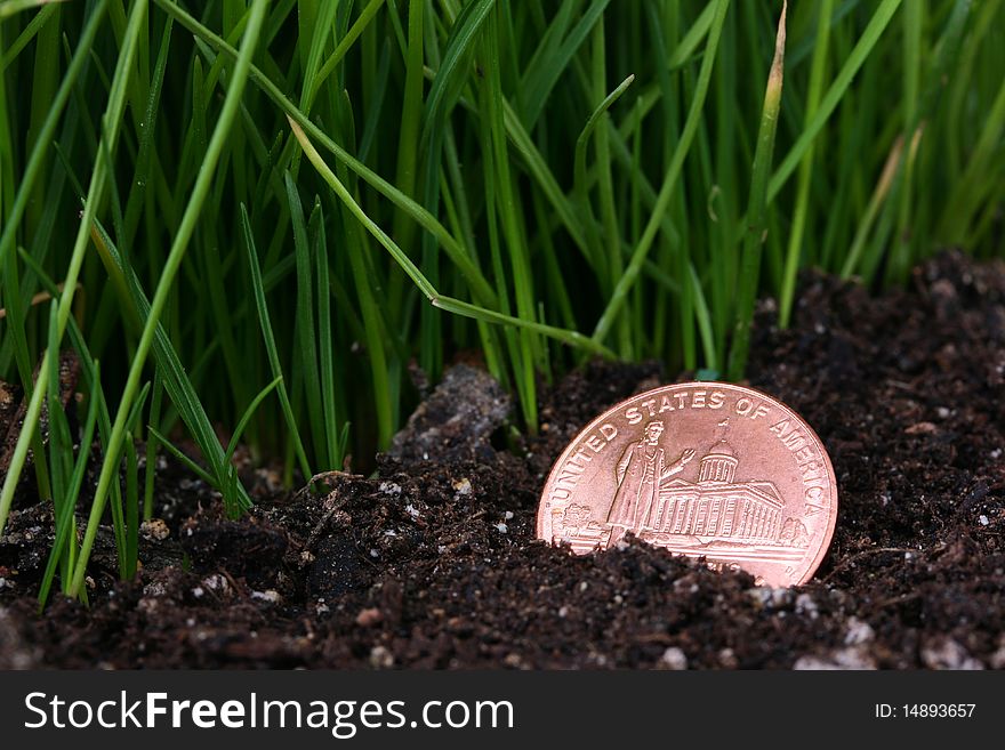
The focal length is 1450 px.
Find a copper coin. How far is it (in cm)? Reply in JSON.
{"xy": [699, 481], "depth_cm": 9.3}
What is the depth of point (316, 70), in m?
0.089
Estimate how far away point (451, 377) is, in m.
0.105
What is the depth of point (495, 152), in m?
0.098
